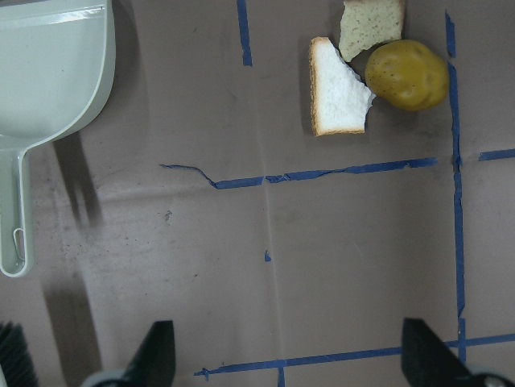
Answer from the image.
Q: In a straight line, how far is the handle at [17, 251] from the fingertips?
A: The handle at [17, 251] is located 34.0 cm from the end effector's fingertips.
Q: Tell me the up/down offset of the white dustpan relative to the end effector's line of sight in the wrist image.
A: From the hand camera's perspective, the white dustpan is offset from the gripper centerline by 19.0 cm up.
Q: What's the planar correction from the current tool axis to the white bread slice at [342, 98]?
A: Centering the claw on the white bread slice at [342, 98] means moving it 8.2 cm right and 13.5 cm up.
Q: What's the along-axis gap between the gripper tips and the white bread slice at [342, 98]?
A: Projected onto the approach axis, the distance from the fingertips to the white bread slice at [342, 98] comes to 28.3 cm.
Q: Relative to my fingertips, how far to the side is the white dustpan?
A: The lateral shift required before the jaws line up with the white dustpan is 24.5 cm left.
